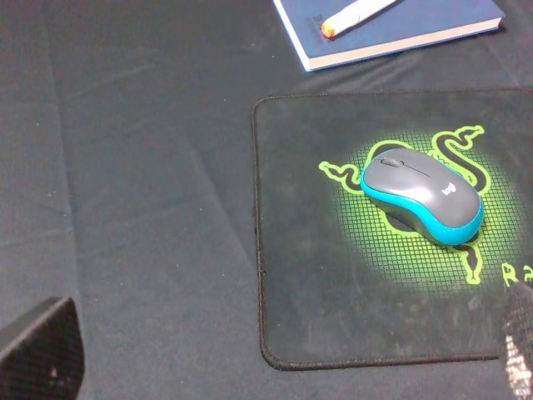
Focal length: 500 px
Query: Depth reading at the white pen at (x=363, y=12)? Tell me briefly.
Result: Depth: 0.493m.
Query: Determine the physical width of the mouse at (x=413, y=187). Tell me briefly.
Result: 0.053m wide.
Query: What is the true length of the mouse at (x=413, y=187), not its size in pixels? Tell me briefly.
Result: Probably 0.094m.
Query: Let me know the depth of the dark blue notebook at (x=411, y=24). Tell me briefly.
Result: About 0.499m.
